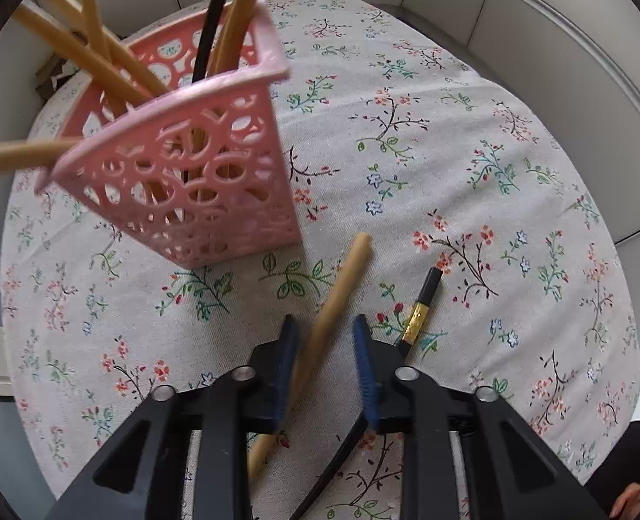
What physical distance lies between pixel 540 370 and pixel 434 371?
3.04 inches

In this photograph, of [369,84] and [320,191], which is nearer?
[320,191]

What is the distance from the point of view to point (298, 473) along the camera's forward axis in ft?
0.34

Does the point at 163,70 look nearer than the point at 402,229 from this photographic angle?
No

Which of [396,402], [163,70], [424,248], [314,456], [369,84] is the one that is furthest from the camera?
[163,70]

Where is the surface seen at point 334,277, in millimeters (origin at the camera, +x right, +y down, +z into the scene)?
(7, 9, 133)

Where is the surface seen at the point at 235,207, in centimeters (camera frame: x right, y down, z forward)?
(-3.0, -1.8, 8.9)

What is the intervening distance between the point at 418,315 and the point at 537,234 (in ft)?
0.35

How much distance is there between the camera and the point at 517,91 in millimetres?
496

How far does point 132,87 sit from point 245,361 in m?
0.13

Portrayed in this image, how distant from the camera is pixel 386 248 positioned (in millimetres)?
136

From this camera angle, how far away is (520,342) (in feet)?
0.38

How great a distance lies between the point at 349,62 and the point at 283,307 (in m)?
0.21

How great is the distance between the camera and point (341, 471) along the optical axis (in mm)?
103

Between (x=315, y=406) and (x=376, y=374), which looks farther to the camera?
(x=315, y=406)

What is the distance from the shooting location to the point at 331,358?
0.12 m

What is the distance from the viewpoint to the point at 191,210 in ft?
0.27

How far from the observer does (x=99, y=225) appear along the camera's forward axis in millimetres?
145

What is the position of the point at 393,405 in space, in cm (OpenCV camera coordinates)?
(2.1, 4.2, 6.8)

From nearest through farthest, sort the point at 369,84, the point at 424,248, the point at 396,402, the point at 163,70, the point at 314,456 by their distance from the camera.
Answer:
1. the point at 396,402
2. the point at 314,456
3. the point at 424,248
4. the point at 369,84
5. the point at 163,70

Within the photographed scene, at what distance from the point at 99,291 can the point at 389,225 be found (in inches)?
7.44

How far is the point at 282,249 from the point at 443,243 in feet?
0.28

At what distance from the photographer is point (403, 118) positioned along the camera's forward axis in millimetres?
164
